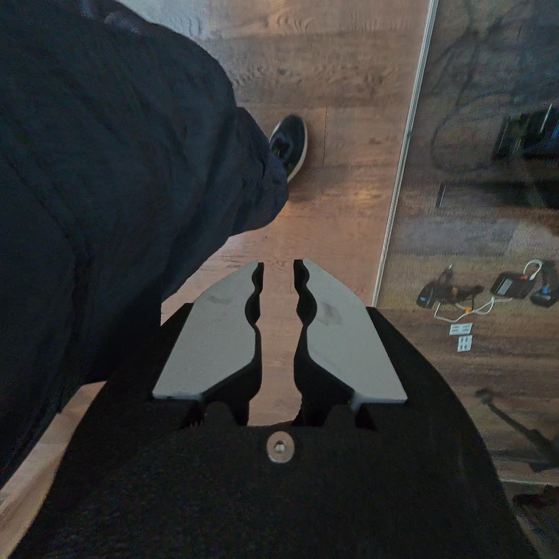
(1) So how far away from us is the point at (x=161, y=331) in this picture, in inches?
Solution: Relative to the camera, the point at (x=161, y=331) sits at a depth of 3.2 in.
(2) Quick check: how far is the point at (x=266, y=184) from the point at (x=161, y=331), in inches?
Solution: The point at (x=161, y=331) lies at a distance from the point at (x=266, y=184) of about 11.5 in.
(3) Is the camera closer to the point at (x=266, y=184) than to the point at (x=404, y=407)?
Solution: No
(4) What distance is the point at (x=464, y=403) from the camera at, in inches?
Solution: Measured from the camera, the point at (x=464, y=403) is 50.5 in away.
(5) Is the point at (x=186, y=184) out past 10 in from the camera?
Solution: No
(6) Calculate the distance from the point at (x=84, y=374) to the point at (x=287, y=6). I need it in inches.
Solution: In the real scene, the point at (x=84, y=374) and the point at (x=287, y=6) are separated by 37.8 in, point to point.
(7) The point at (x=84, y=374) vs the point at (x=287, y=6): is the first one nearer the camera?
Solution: Yes
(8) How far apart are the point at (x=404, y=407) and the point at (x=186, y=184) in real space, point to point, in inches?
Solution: A string stretched from the point at (x=404, y=407) to the point at (x=186, y=184) would measure 5.8 in.
